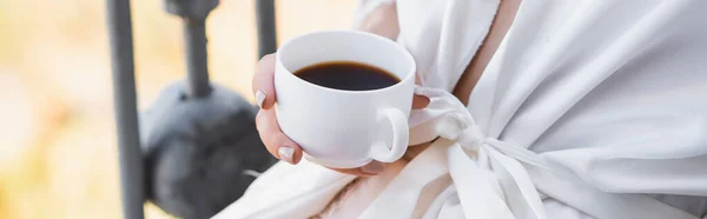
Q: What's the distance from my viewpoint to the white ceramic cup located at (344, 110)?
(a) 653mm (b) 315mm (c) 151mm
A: a
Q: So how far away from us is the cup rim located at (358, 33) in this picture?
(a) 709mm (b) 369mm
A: a
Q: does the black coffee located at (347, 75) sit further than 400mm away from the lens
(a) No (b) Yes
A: b
